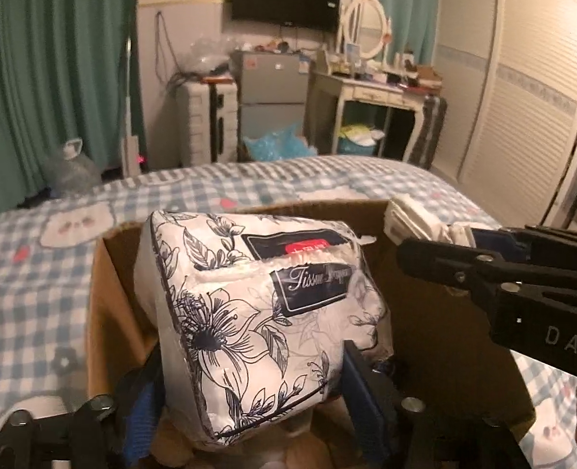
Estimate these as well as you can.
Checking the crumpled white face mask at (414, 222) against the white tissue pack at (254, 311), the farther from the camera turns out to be the crumpled white face mask.
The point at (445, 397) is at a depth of 17.9 cm.
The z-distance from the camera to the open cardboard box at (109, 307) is 12.7 cm.
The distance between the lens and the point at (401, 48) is 190.4 cm.
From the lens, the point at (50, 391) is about 15.3 cm away.
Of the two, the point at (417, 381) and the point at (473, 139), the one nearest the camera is the point at (417, 381).
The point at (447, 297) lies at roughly 18.9 cm from the camera.
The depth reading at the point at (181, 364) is 7.4 cm.
